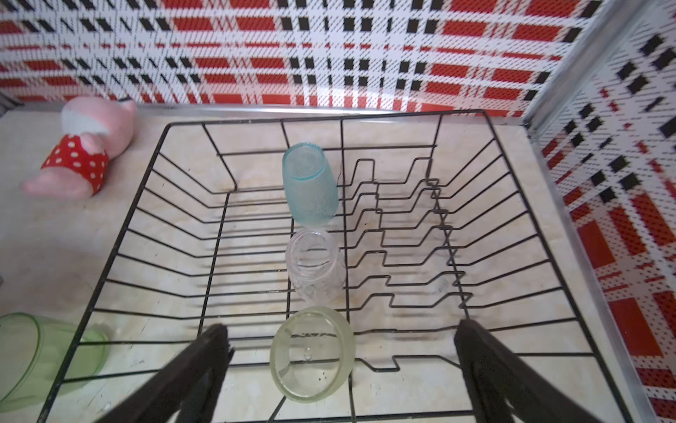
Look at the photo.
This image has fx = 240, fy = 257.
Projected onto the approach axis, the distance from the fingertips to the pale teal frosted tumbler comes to 8 in.
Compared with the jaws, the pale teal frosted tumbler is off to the left.
